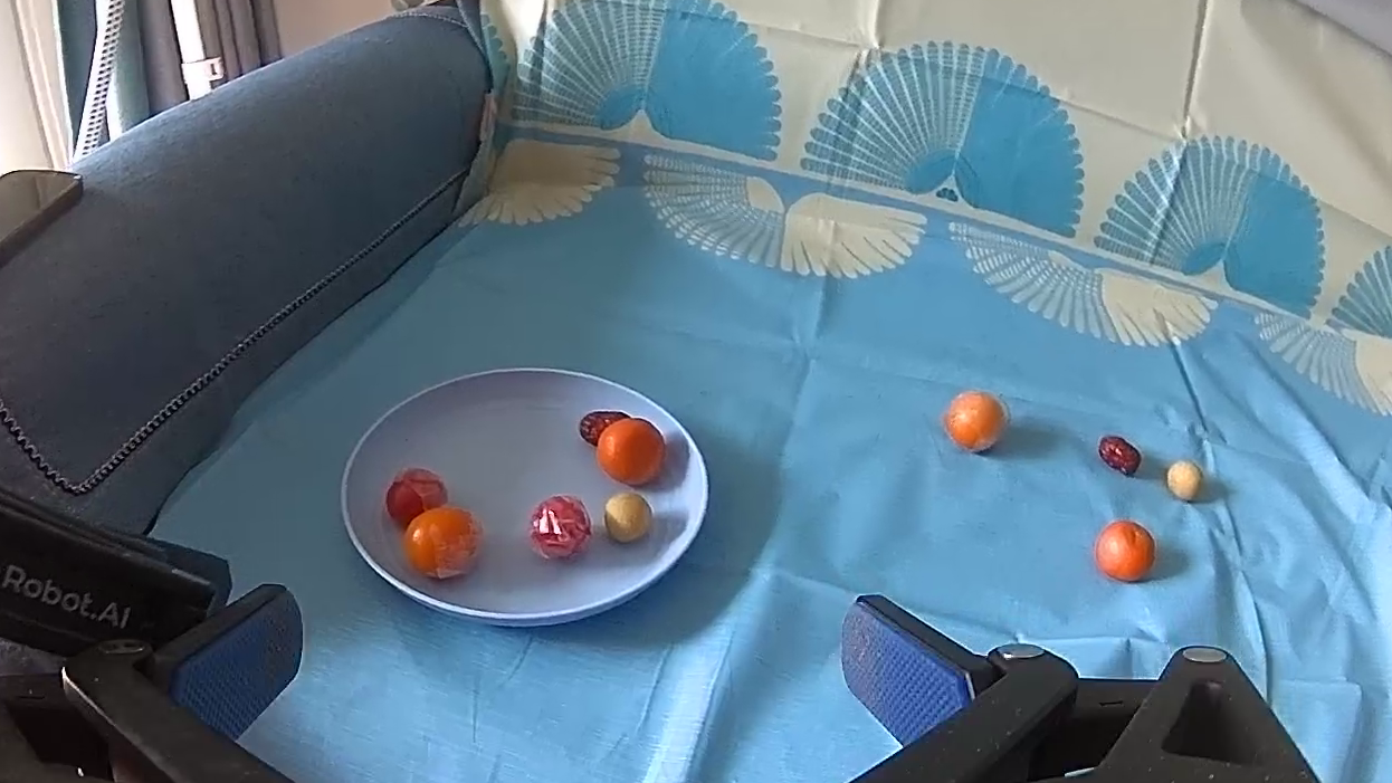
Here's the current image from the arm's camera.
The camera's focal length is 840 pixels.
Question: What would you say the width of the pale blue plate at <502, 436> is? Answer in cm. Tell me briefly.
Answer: The pale blue plate at <502, 436> measures 19.5 cm across.

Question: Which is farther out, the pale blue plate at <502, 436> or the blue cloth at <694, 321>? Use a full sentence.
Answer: Of the pale blue plate at <502, 436> and the blue cloth at <694, 321>, the one farther from the camera is the blue cloth.

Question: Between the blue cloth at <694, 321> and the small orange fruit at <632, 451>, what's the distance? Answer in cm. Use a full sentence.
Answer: The blue cloth at <694, 321> and the small orange fruit at <632, 451> sit about 18.6 cm from each other.

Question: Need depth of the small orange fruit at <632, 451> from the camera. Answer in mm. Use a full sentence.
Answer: In this image, the depth of the small orange fruit at <632, 451> is roughly 459 mm.

